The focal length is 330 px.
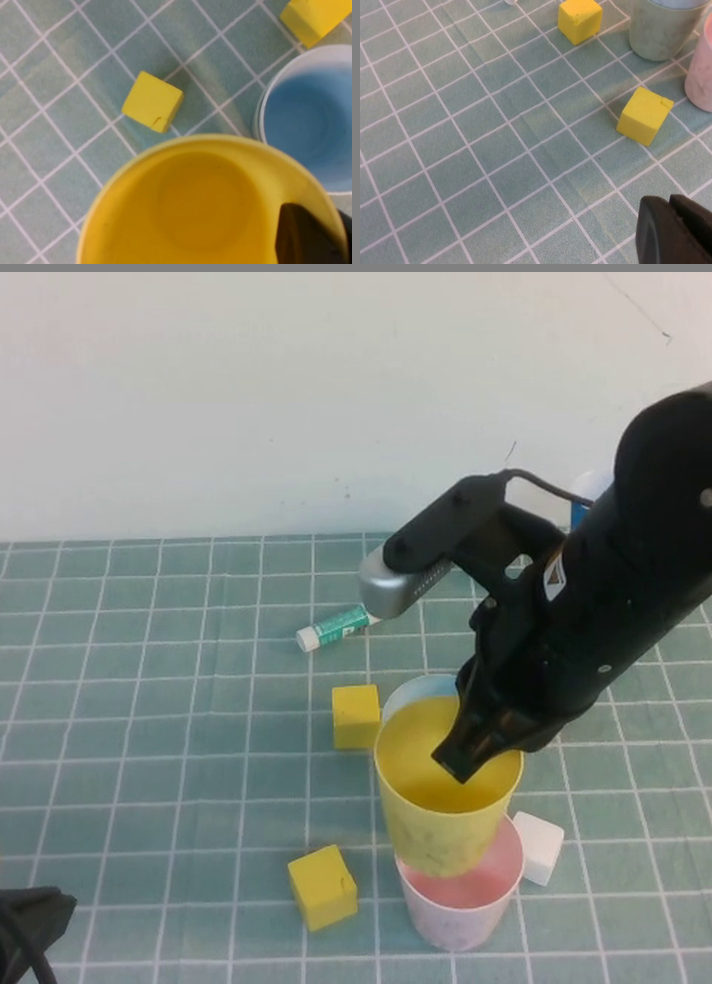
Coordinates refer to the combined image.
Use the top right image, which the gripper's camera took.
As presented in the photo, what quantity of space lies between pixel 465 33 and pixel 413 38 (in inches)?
2.51

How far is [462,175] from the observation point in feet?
1.065

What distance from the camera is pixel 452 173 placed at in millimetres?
326

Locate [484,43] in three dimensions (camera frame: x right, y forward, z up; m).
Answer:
(-0.062, 0.398, 0.110)

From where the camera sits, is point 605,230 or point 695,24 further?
point 695,24

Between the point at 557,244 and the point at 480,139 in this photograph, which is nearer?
the point at 557,244

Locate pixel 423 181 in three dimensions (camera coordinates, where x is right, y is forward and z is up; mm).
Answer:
(-110, 324, -44)

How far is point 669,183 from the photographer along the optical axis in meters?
0.309

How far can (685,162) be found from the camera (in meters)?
0.317

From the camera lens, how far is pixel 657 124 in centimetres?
29.7

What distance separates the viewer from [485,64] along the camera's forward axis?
38.4 centimetres

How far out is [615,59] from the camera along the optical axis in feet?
1.235

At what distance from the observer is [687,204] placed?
10.5cm

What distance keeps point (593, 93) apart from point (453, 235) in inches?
7.83

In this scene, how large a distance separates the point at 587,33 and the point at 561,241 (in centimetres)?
23.1

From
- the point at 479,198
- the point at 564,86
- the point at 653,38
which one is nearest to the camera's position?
the point at 479,198

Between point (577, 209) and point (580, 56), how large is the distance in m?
0.176
